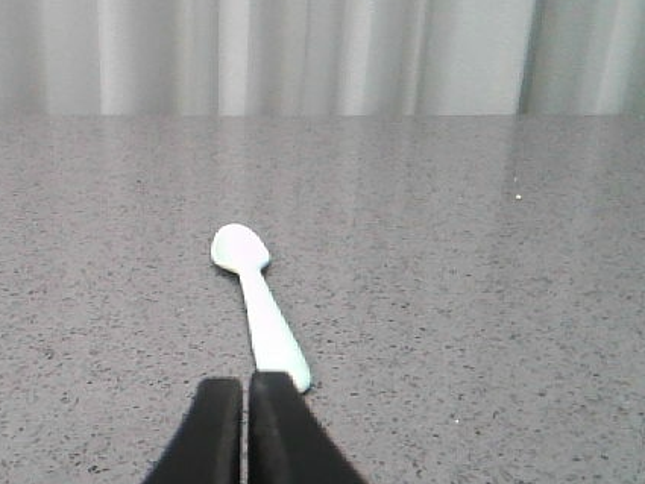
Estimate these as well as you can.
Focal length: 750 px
[request] Along the approach direction, how far is the spoon past the fingertips, in cm?
[reply] 29.5
